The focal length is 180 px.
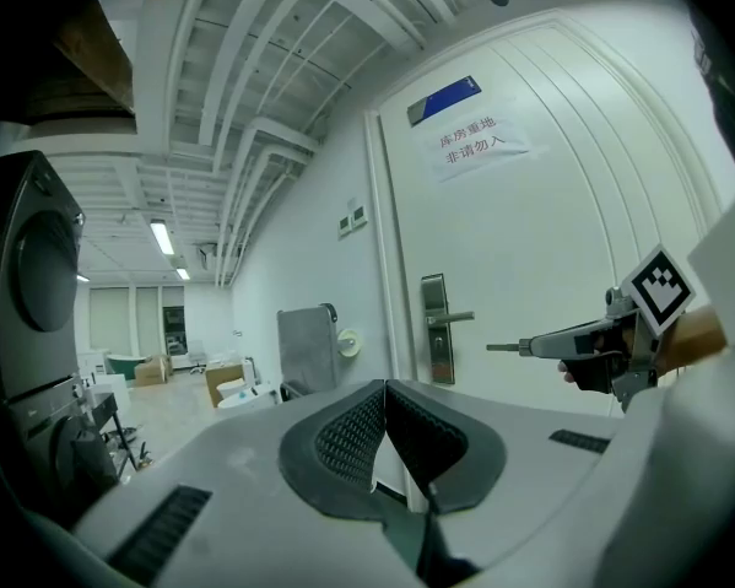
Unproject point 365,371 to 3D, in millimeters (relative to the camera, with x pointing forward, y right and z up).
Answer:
(795, -13, -346)

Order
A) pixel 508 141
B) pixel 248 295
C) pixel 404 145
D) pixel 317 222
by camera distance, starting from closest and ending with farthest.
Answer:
pixel 508 141 → pixel 404 145 → pixel 317 222 → pixel 248 295

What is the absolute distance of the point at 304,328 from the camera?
81.1 centimetres

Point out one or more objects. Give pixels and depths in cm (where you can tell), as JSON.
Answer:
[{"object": "lock plate", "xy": [438, 330], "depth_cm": 51.1}, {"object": "key", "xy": [503, 346]}]

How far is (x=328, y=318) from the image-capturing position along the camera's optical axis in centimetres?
67.1

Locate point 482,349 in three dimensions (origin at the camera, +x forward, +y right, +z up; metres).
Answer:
(0.431, 0.304, -0.149)

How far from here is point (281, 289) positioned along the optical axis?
152.1 centimetres

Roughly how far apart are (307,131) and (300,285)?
1.142m

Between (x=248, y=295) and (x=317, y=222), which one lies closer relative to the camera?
(x=317, y=222)

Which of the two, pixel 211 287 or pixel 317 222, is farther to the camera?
pixel 211 287

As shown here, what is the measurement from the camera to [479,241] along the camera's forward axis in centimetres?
43.2

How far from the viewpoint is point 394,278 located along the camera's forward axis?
65.0 centimetres

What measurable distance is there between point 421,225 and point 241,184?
1.712 metres

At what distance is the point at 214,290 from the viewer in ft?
13.041

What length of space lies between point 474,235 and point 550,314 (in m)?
0.279

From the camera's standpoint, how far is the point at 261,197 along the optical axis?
64.46 inches

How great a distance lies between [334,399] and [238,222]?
98.22 inches

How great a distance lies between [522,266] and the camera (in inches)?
14.20
